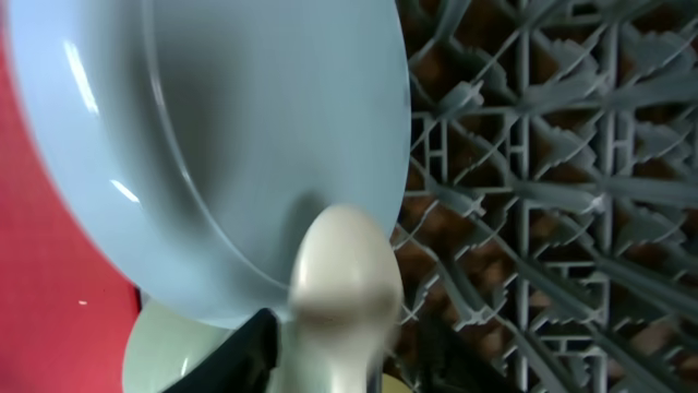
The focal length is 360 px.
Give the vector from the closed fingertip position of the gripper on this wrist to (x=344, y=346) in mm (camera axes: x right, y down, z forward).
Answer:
(0, 6, 0)

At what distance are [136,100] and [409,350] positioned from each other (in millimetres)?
243

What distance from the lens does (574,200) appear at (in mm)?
218

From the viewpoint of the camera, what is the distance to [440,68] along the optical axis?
0.233 m

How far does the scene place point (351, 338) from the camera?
94 mm

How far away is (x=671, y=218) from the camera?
218mm

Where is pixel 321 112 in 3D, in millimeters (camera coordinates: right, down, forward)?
(-9, -29, 124)

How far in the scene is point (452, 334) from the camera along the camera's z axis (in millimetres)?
76

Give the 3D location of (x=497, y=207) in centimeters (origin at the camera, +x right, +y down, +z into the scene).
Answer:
(10.2, 0.8, 23.7)

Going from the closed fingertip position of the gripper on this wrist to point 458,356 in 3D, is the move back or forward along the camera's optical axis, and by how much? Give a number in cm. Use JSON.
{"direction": "back", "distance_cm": 2.8}

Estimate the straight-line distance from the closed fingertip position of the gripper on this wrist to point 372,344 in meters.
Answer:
0.009

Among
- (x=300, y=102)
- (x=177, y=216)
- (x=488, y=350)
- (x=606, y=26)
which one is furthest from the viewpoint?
(x=488, y=350)

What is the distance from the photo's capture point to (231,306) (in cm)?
9.8

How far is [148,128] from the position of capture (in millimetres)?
71

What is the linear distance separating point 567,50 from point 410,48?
0.319 feet

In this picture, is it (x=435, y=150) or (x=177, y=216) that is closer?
(x=177, y=216)

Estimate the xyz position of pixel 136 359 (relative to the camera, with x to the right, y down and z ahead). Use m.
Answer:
(-0.096, 0.075, 0.161)

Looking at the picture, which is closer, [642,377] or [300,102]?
[300,102]

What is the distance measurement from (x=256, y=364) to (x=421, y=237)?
0.627 ft

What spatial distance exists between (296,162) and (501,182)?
0.170 metres

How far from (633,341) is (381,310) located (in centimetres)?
23.6

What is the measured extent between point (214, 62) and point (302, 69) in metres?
0.035

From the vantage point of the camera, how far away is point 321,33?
0.122 metres

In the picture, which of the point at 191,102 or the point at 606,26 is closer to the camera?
the point at 191,102

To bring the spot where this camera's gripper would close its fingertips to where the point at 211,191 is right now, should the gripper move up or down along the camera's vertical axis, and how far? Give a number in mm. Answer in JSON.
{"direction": "up", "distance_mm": 36}

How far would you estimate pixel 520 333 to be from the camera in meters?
0.242

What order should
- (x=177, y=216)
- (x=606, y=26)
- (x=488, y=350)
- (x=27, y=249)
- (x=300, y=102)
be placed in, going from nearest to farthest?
(x=177, y=216)
(x=300, y=102)
(x=606, y=26)
(x=488, y=350)
(x=27, y=249)
